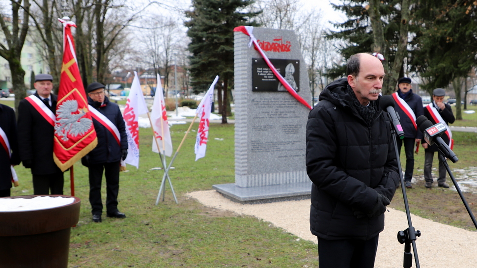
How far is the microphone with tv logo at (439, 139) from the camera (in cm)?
280.3
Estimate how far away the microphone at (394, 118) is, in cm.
291.0
